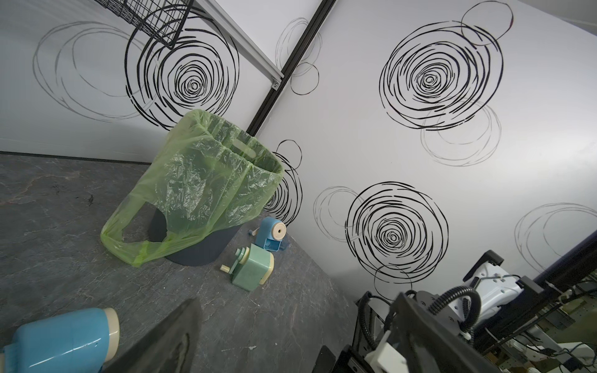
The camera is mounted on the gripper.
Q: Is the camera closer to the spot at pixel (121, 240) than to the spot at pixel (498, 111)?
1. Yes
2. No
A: 1.
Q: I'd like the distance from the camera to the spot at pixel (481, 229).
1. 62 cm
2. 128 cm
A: 1.
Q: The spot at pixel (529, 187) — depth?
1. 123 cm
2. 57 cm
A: 2.
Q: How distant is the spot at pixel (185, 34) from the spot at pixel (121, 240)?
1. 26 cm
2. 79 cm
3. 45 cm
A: 3.
